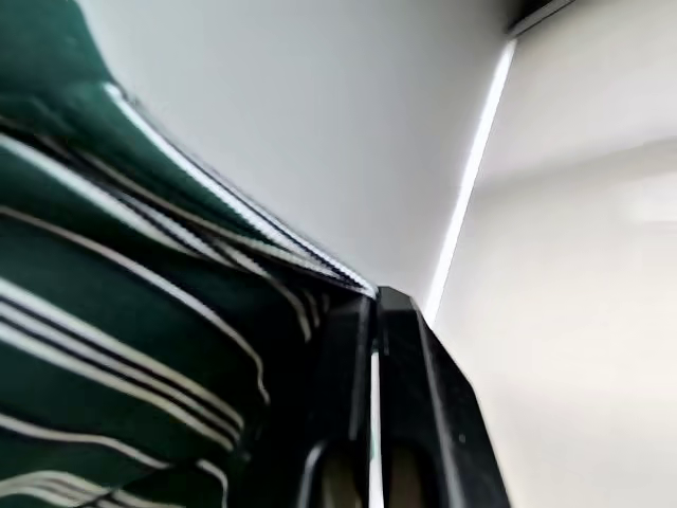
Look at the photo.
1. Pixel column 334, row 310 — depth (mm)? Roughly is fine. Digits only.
78
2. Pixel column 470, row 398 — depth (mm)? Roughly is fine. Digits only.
75
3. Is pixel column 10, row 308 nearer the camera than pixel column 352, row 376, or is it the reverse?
pixel column 352, row 376
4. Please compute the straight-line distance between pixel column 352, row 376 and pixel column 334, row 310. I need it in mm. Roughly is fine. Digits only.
19
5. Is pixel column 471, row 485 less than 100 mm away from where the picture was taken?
yes
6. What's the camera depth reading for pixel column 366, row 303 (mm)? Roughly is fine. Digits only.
80
